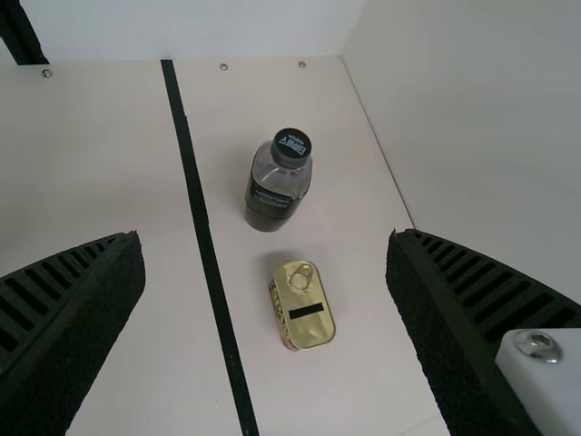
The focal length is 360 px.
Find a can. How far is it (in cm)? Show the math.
Position in the image: (297, 292)
Edges: (290, 261), (311, 347)
Span in pixels = √((311 - 290)² + (347 - 261)²) = 89 px
Actual span ≈ 9.9 cm
Depth = focal length · actual span / span in pixels = 360 · 9.9 / 89 = 40.0 cm
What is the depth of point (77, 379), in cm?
7.7
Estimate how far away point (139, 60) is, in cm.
55.5
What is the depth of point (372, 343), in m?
0.46
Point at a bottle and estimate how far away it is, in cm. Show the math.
Position in the image: (279, 181)
Edges: (251, 173), (308, 186)
Span in pixels = √((308 - 251)² + (186 - 173)²) = 58 px
Actual span ≈ 6.3 cm
Depth = focal length · actual span / span in pixels = 360 · 6.3 / 58 = 39.1 cm
